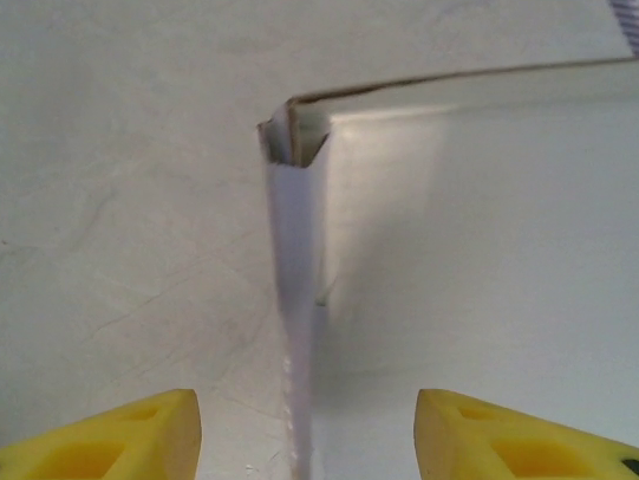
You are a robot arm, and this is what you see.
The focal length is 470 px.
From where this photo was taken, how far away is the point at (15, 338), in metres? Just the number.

0.224

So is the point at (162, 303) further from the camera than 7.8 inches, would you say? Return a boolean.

true

